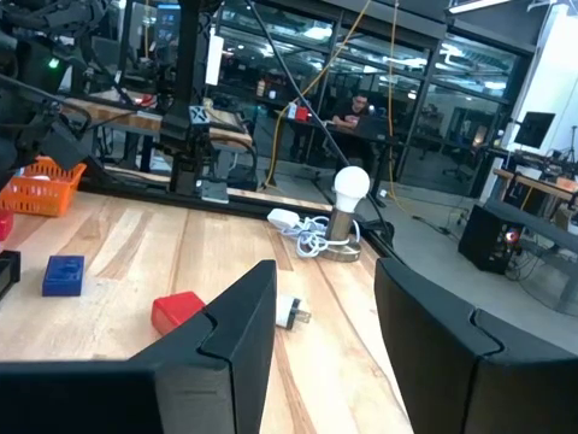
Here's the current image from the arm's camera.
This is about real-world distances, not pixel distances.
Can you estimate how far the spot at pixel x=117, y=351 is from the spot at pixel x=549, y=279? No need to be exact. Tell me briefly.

~3.74 m

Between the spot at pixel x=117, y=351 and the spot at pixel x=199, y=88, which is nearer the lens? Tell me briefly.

The spot at pixel x=117, y=351, by the look of it.

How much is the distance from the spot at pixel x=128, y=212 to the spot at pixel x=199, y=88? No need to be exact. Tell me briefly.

Best guess: 0.24 m.

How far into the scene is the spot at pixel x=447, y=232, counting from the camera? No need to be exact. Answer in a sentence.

The depth is 4.06 m.

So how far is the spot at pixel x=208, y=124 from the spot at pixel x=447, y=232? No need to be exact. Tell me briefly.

Roughly 3.83 m.

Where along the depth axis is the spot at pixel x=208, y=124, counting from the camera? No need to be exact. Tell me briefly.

0.70 m, roughly.

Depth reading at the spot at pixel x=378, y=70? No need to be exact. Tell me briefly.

About 4.24 m.

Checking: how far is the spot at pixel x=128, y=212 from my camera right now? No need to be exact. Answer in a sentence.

It's roughly 0.66 m from the lens.

